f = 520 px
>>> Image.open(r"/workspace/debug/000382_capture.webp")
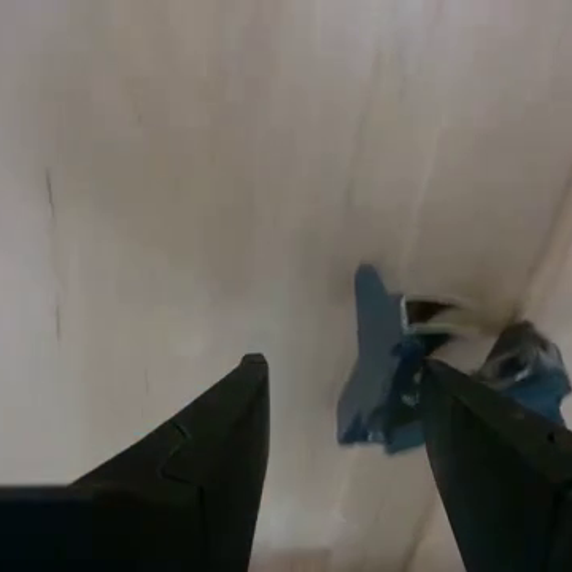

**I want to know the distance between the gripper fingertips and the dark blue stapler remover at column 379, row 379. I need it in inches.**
0.6 inches

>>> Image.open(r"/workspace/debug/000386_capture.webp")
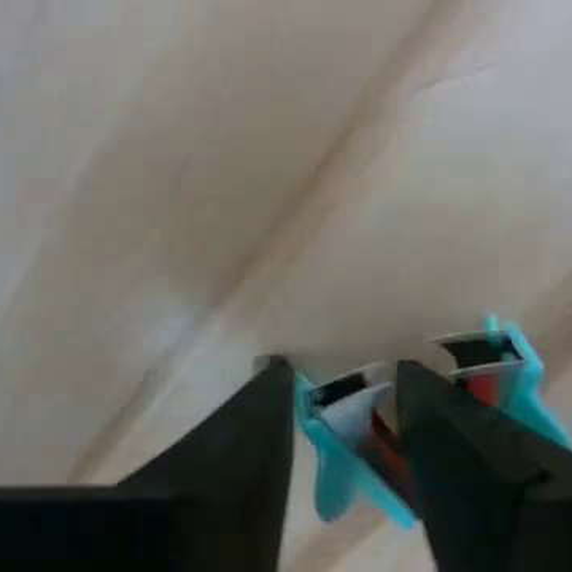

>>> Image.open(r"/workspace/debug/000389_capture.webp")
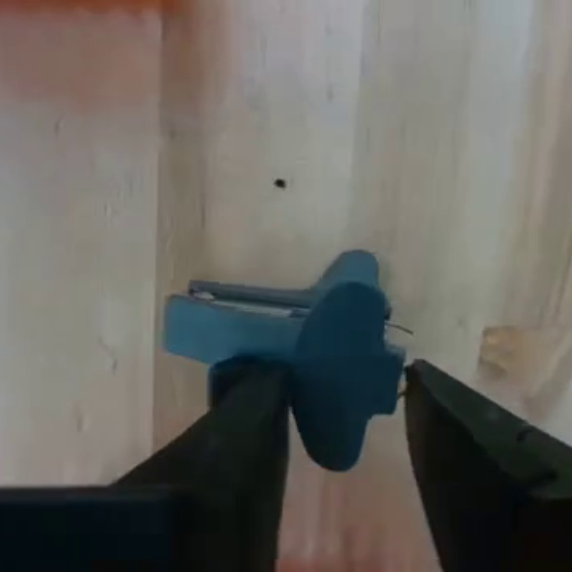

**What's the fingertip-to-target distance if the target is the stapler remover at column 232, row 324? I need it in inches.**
1.1 inches

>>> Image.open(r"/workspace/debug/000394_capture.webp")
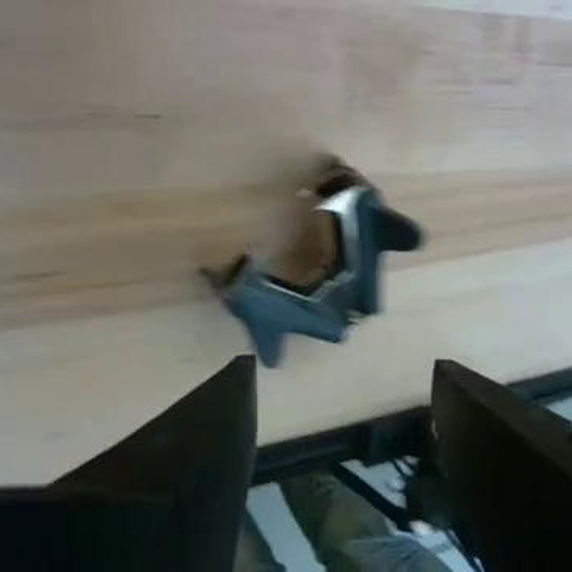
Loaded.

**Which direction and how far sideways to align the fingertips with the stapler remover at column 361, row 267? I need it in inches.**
Right 0.3 inches

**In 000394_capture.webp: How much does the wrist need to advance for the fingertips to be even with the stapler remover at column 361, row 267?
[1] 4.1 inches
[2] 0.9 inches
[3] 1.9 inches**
3

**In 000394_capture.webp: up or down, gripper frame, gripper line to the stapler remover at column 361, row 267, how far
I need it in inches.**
Up 0.4 inches

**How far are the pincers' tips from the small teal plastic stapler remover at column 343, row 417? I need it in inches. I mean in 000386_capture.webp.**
0.3 inches

